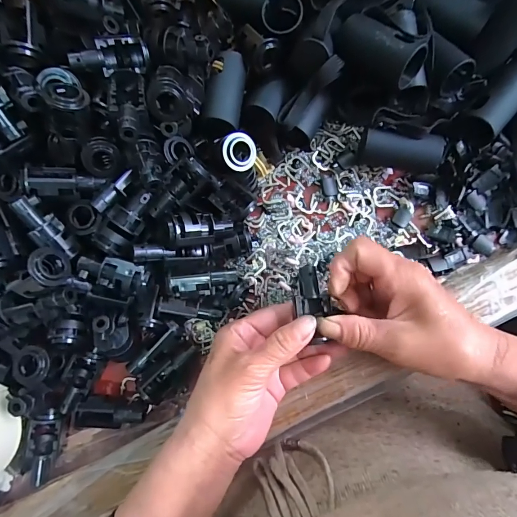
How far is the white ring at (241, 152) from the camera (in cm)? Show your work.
Edges: (239, 131), (239, 172)
True size ≈ 3.0 cm
Apparent size = 172 − 131 = 41 px
Focal length ≈ 360 px
Distance = focal length × true size / apparent size = 360 × 3.0 / 41 = 26.3 cm
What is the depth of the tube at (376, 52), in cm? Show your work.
Edges: (337, 33), (422, 67)
True size ≈ 6.8 cm
Apparent size = √((422 − 337)² + (67 − 33)²) = 92 px
Distance = focal length × true size / apparent size = 360 × 6.8 / 92 = 26.6 cm
